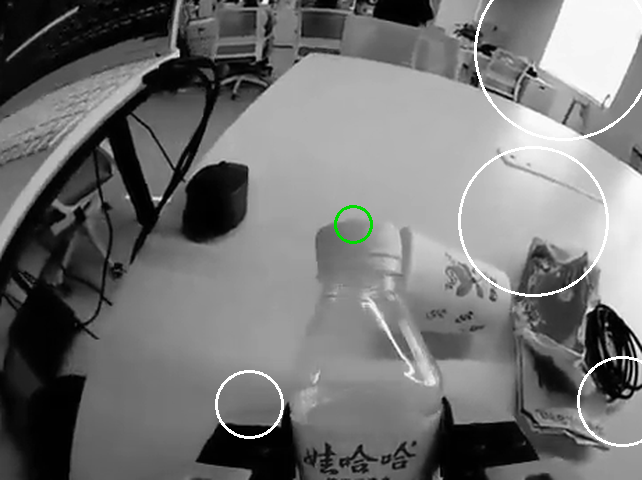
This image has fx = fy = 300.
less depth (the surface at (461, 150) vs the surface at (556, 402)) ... surface at (556, 402)
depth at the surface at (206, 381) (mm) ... 167
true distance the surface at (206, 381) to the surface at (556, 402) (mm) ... 256
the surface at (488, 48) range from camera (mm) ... 2492
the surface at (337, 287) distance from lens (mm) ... 91
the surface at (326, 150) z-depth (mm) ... 366
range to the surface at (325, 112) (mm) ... 463
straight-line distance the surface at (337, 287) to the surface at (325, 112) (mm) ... 438
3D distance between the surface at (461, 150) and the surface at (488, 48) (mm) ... 3412
